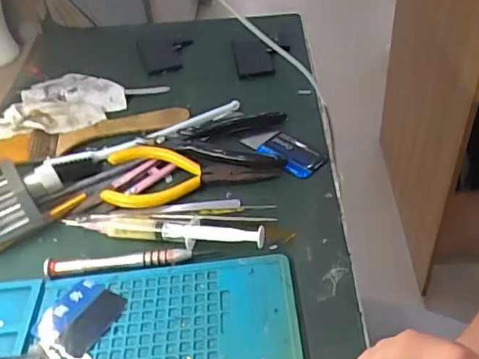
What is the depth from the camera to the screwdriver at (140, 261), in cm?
33.2
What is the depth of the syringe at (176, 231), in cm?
34.5
